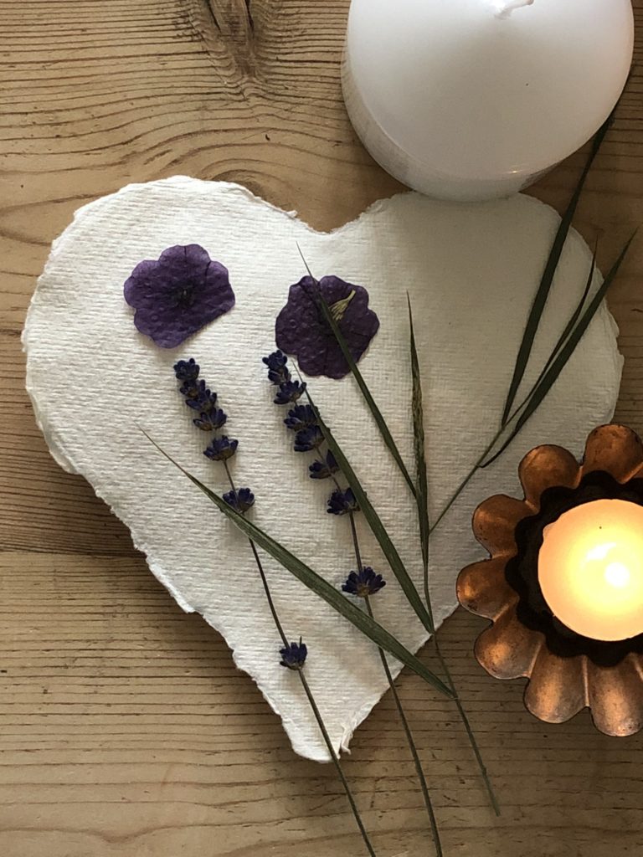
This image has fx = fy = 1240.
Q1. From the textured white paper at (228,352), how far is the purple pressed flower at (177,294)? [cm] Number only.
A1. 2.1

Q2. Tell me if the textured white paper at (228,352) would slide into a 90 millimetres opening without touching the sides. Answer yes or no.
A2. No

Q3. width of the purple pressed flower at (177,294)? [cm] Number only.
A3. 2.8

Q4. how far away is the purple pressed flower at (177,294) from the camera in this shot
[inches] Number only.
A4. 13.1

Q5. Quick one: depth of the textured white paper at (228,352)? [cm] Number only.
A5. 33.5

